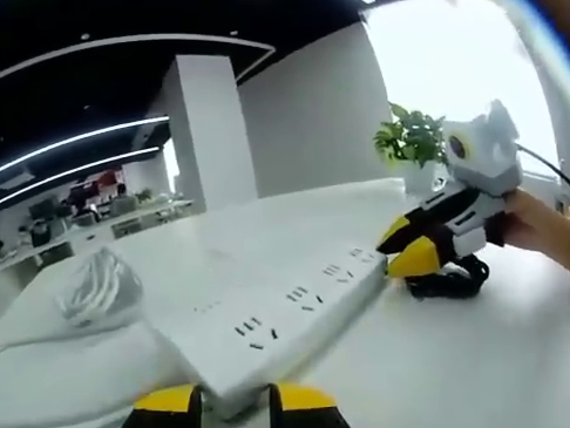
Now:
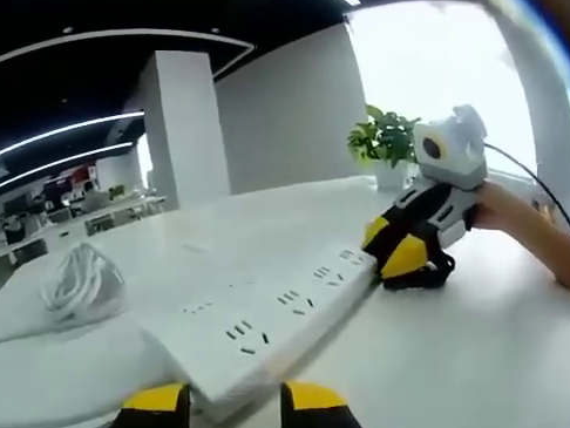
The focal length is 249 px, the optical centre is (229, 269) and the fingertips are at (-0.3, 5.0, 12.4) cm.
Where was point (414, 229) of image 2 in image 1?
[431, 231]
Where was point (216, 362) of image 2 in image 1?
[225, 358]
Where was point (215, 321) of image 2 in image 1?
[225, 319]
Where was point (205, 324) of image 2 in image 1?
[216, 322]
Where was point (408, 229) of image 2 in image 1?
[424, 230]
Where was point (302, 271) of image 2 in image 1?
[312, 269]
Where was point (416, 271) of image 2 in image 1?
[432, 276]
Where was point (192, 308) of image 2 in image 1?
[203, 307]
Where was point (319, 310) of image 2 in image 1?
[328, 306]
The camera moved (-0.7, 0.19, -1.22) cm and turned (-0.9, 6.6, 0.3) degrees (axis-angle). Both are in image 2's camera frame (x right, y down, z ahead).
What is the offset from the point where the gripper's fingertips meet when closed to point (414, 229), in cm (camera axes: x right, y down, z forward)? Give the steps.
Same point in image 1: (431, 231)
Lens distortion: too large to triangulate
Depth ≈ 18.6 cm
Right of the camera ≈ 17.6 cm
Down from the camera ≈ -3.8 cm
From the fingertips = (right, down, depth) − fingertips = (17.6, -3.8, 18.6) − (-0.3, 5.0, 12.4) = (17.9, -8.8, 6.2) cm
Between the fingers? no
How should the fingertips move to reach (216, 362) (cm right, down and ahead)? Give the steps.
Same point in image 1: (225, 358)
Lens distortion: small
With the camera's turn undone = (225, 358) rotated by (0.9, -6.6, -0.3) degrees = (197, 354)
Shift in x = 197 − 216 = -19 px
Pixels from centre = 197 − 229 = -32 px
Depth = (focal length × move right − pixels from centre × move ahead) ÷ shift = (249 × (-0.7) − (-32) × (-1.22)) ÷ (-19) = (-174.3 − 39.04) ÷ (-19) = -213.34 ÷ (-19) = 11.2 cm
Right of the camera ≈ -0.6 cm
Down from the camera ≈ 4.4 cm
From the fingertips = (right, down, depth) − fingertips = (-0.6, 4.4, 11.2) − (-0.3, 5.0, 12.4) = (-0.3, -0.6, -1.2) cm
Between the fingers? yes
